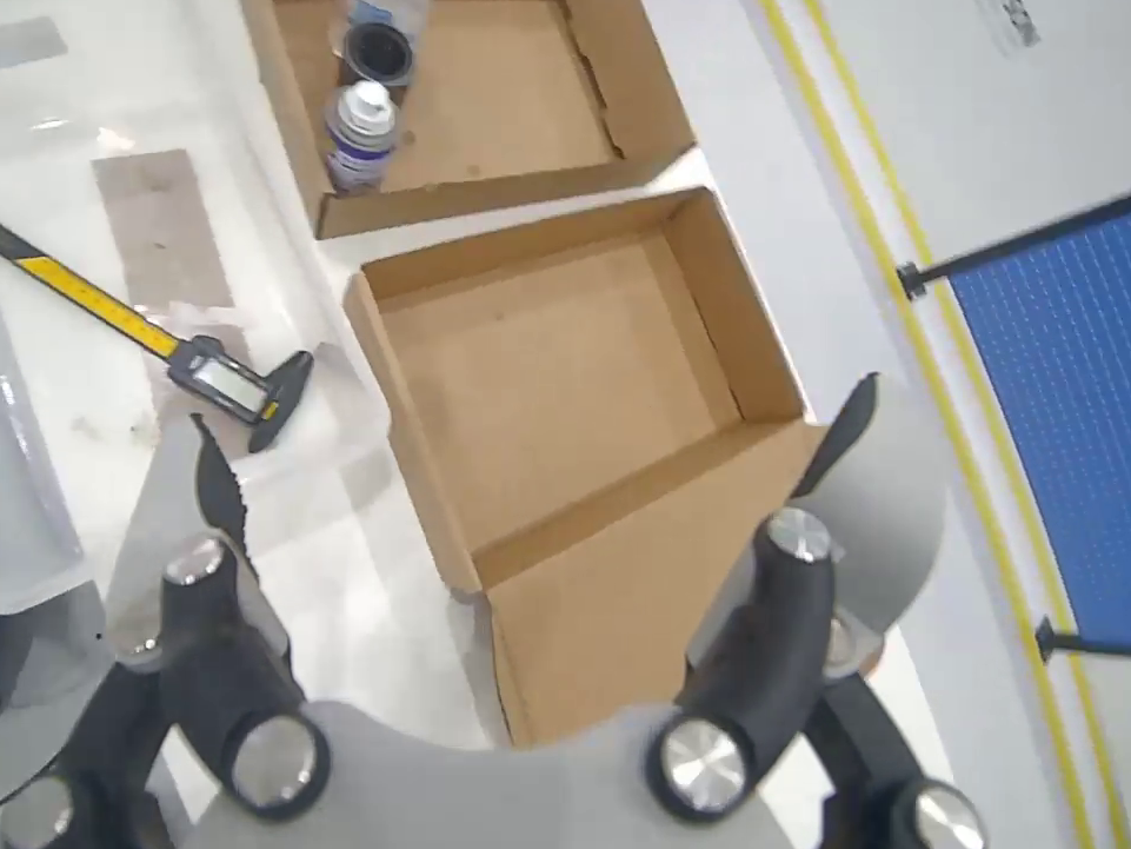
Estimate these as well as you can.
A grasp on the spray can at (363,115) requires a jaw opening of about 0.038 m.
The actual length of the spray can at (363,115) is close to 0.063 m.
